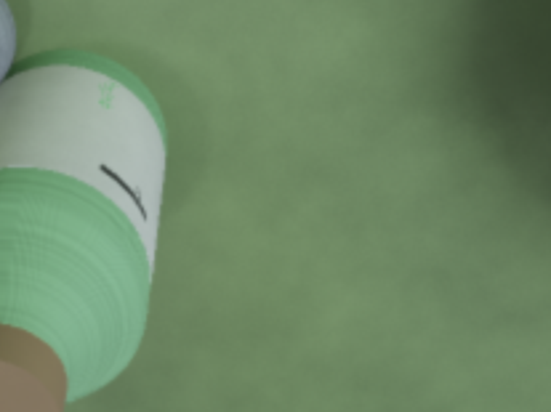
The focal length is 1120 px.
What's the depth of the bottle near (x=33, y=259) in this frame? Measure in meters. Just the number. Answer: 0.245
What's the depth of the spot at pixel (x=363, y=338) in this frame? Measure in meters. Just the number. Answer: 0.394
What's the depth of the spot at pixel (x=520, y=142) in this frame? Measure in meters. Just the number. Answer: 0.363
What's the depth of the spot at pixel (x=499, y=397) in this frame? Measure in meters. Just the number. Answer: 0.408
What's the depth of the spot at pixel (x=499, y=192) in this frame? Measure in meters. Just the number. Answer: 0.370
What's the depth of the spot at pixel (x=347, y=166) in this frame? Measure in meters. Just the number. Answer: 0.364
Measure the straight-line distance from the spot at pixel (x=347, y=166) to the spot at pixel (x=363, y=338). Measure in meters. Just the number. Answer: 0.067
